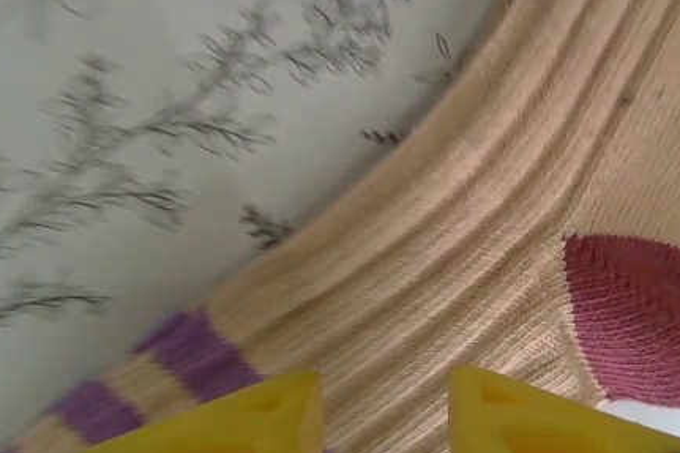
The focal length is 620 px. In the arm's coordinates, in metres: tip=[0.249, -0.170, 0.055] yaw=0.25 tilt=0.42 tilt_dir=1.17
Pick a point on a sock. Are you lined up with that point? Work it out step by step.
Sock: pixel (530, 242)
Spot straight below the gripper: (340, 328)
Error right in the image ≈ 0.041 m
Error up in the image ≈ 0.014 m
Image right, in the arm's axes = (cos(yaw), sin(yaw)) = (cos(0.25), sin(0.25)) = (0.969, 0.247)
Image up, in the arm's axes = (-sin(yaw), cos(yaw)) = (-0.247, 0.969)
Move = error right × image right + error up × image up = 0.041 × (0.969, 0.247) + 0.014 × (-0.247, 0.969) = (0.036, 0.024) m
Goal = tip + move = (0.249, -0.170) + (0.036, 0.024) = (0.285, -0.146) m
Length of the move = √(0.036² + 0.024²) = 0.043 m
Lined up (within 0.02 m)? 0.043 ≥ 0.02, so no
